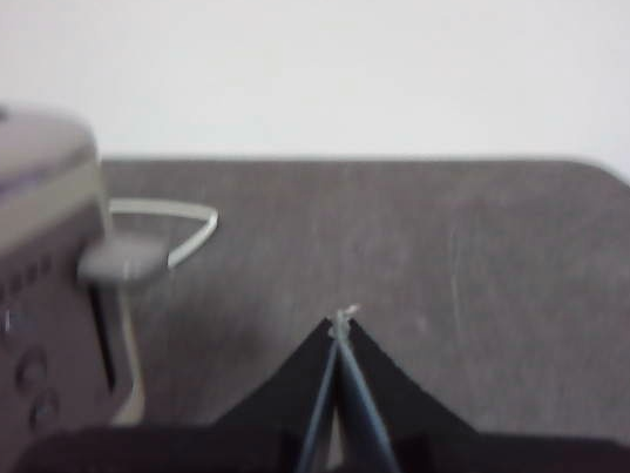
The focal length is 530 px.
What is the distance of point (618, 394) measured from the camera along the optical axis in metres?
0.330

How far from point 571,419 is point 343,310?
176mm

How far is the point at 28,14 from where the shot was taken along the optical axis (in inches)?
27.17

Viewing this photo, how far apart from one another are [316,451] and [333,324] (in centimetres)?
3.6

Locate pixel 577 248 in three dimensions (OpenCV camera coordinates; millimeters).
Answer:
(257, 12, 505)

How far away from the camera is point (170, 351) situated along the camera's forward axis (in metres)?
0.375

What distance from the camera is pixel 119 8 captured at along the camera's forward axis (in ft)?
2.250

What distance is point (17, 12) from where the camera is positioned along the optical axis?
68.9cm

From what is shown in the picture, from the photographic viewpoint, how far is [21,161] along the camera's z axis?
19.1 centimetres

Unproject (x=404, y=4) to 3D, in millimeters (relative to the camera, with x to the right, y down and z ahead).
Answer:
(116, -302, 677)

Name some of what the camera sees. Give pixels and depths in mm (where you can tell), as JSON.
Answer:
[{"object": "toaster", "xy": [26, 286], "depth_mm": 193}, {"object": "cable", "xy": [203, 235]}]

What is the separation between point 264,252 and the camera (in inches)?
19.82

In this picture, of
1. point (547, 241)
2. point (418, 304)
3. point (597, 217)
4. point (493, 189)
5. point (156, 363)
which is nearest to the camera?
point (156, 363)

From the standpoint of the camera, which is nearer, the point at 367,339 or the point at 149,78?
the point at 367,339

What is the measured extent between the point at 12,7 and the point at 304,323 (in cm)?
58.9

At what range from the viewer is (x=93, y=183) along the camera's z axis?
23.0 cm

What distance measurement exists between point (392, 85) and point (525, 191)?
0.233 metres
